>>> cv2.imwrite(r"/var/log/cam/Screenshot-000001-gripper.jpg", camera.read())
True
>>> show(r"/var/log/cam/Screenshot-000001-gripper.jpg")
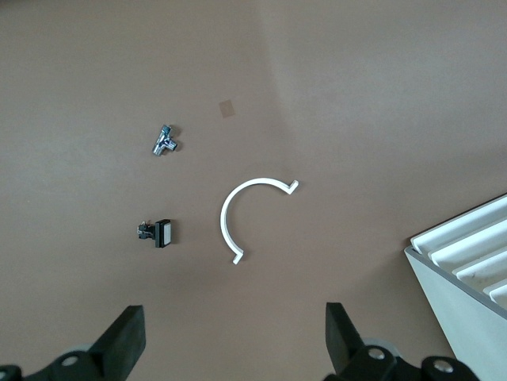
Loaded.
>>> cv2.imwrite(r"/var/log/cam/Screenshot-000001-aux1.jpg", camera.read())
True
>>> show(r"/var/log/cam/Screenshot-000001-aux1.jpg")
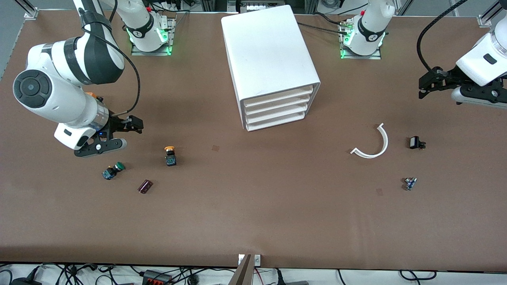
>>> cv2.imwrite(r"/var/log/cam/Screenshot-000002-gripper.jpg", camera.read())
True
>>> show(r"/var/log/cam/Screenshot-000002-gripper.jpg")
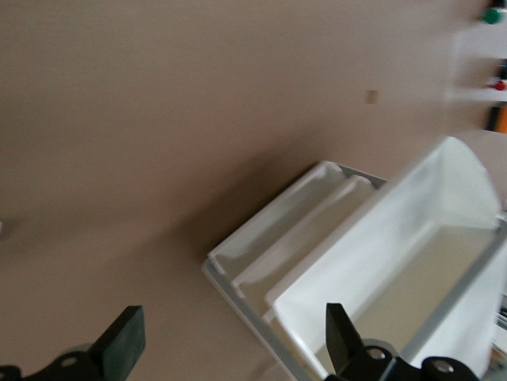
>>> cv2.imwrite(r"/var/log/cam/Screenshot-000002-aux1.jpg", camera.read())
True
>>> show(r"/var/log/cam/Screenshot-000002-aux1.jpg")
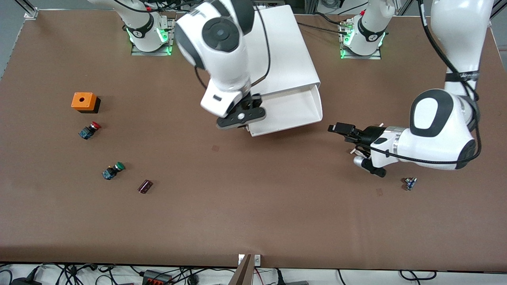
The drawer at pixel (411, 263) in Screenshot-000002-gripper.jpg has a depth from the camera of 37.1 centimeters.
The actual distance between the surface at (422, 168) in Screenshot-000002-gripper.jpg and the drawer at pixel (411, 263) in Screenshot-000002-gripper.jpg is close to 11.9 centimeters.
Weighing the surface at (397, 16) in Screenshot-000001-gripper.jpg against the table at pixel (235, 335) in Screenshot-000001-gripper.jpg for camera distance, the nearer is the surface at (397, 16) in Screenshot-000001-gripper.jpg.
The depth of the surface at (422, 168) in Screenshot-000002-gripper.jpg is 33.2 centimeters.
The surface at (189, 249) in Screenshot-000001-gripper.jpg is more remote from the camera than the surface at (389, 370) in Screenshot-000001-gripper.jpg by 51.7 centimeters.
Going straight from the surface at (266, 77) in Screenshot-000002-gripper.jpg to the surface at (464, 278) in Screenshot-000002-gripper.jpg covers 33.1 centimeters.
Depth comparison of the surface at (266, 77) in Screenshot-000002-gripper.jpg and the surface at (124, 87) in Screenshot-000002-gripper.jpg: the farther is the surface at (266, 77) in Screenshot-000002-gripper.jpg.
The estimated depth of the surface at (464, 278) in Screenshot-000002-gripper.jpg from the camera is 30.4 centimeters.
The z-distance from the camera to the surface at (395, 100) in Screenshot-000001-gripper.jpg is 56.5 centimeters.
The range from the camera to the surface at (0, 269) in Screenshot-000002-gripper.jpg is 31.3 centimeters.
